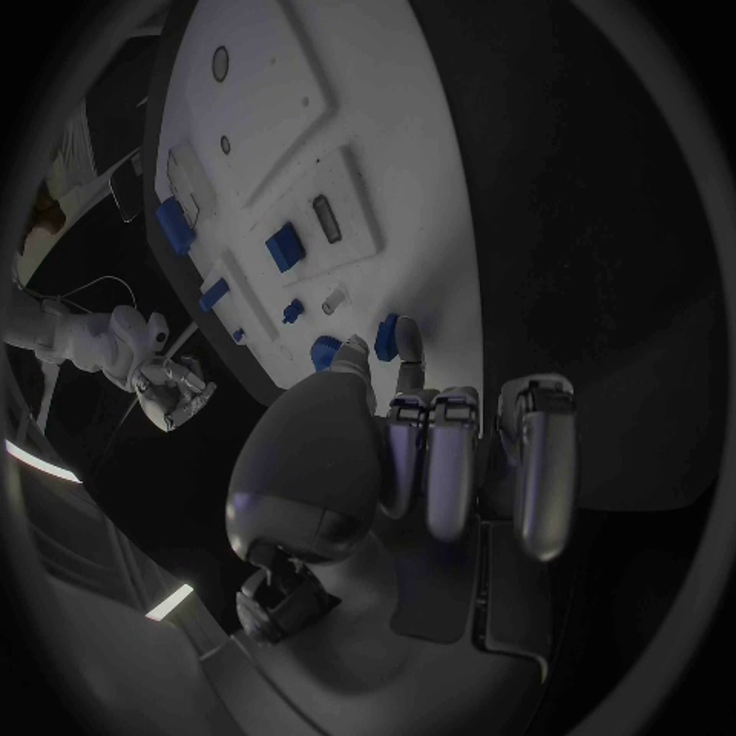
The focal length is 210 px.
**Question:** The spot at 292,157 and the spot at 282,269: which is further from the camera? Reply in plain English.
**Answer:** Given the spot at 292,157 and the spot at 282,269, the farther one from the lens is the spot at 282,269.

**Question:** Estimate the real-world distance between the spot at 282,269 and the spot at 502,347. (in cm) Reply in plain English.
**Answer:** Going straight from the spot at 282,269 to the spot at 502,347 covers 15.3 cm.

**Question:** Please report the distance between the lens and the spot at 502,347. (in cm) Reply in plain English.
**Answer:** From the look of it, the spot at 502,347 is 12.3 cm from the camera.

**Question:** farther from camera: the spot at 479,295 or the spot at 488,359? Reply in plain English.
**Answer:** Between the spot at 488,359 and the spot at 479,295, the one that lies farther from the camera is the spot at 488,359.

**Question:** what is distance of the spot at 483,341 to the camera
(in cm) Reply in plain English.
**Answer:** Along the camera's viewing axis, the spot at 483,341 is 12.7 cm out.

**Question:** From the camera, how far is the spot at 448,249, in cm? Reply in plain English.
**Answer:** Measured from the camera, the spot at 448,249 is 9.9 cm away.

**Question:** How far is it from the spot at 292,157 over to the spot at 448,249, in cm? Reply in plain English.
**Answer:** The spot at 292,157 and the spot at 448,249 are 10.4 cm apart.

**Question:** Distance from the spot at 483,341 to the spot at 479,295, in cm? Reply in plain English.
**Answer:** The vector from the spot at 479,295 to the spot at 483,341 has a length of 3.1 cm.

